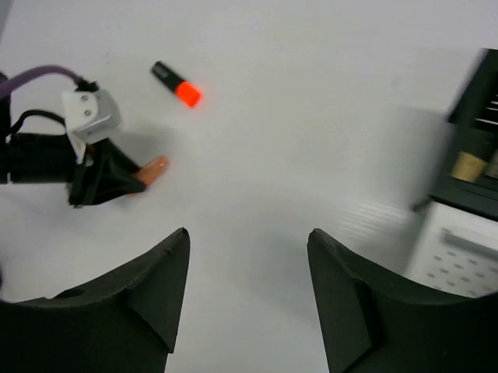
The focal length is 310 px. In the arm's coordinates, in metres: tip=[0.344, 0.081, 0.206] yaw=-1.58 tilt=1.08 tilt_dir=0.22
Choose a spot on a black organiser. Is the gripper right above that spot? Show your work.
Black organiser: at (471, 124)
Where the gripper would land: (326, 240)
Gap right in the picture: about 0.119 m
Gap up in the picture: about 0.072 m
Picture right, in the arm's axes = (cos(yaw), sin(yaw)) = (cos(-1.58), sin(-1.58)) = (-0.009, -1.000)
Picture up, in the arm's axes = (-sin(yaw), cos(yaw)) = (1.000, -0.009)
Move = gap right * picture right + gap up * picture up = 0.119 * (-0.009, -1.000) + 0.072 * (1.000, -0.009) = (0.071, -0.120) m
New position = tip + move = (0.344, 0.081) + (0.071, -0.120) = (0.415, -0.039) m
Length of the move = sqrt(0.071^2 + (-0.120)^2) = 0.139 m
Lined up (within 0.02 m)? 0.139 >= 0.02, so no
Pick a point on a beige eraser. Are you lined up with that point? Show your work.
Beige eraser: at (470, 167)
Where the gripper would land: (326, 240)
Gap right in the picture: about 0.138 m
Gap up in the picture: about 0.063 m
Picture right, in the arm's axes = (cos(yaw), sin(yaw)) = (cos(-1.58), sin(-1.58)) = (-0.009, -1.000)
Picture up, in the arm's axes = (-sin(yaw), cos(yaw)) = (1.000, -0.009)
Move = gap right * picture right + gap up * picture up = 0.138 * (-0.009, -1.000) + 0.063 * (1.000, -0.009) = (0.062, -0.139) m
New position = tip + move = (0.344, 0.081) + (0.062, -0.139) = (0.406, -0.058) m
Length of the move = sqrt(0.062^2 + (-0.139)^2) = 0.152 m
Lined up (within 0.02 m)? 0.152 >= 0.02, so no
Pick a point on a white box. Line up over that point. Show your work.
White box: at (467, 259)
Where the gripper would land: (326, 240)
Gap right in the picture: about 0.130 m
Gap up in the picture: about -0.019 m
Picture right, in the arm's axes = (cos(yaw), sin(yaw)) = (cos(-1.58), sin(-1.58)) = (-0.009, -1.000)
Picture up, in the arm's axes = (-sin(yaw), cos(yaw)) = (1.000, -0.009)
Move = gap right * picture right + gap up * picture up = 0.130 * (-0.009, -1.000) + (-0.019) * (1.000, -0.009) = (-0.020, -0.130) m
New position = tip + move = (0.344, 0.081) + (-0.020, -0.130) = (0.324, -0.049) m
Length of the move = sqrt((-0.020)^2 + (-0.130)^2) = 0.132 m
Lined up already (within 0.02 m)? 0.132 >= 0.02, so no
